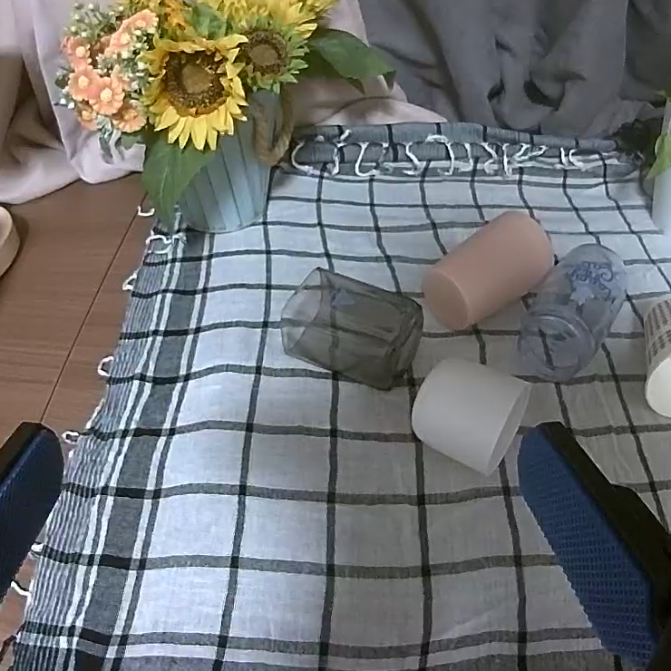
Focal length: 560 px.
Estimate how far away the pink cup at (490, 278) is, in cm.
46.9
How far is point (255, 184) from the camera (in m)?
0.571
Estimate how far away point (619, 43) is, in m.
0.527
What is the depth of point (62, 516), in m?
0.333
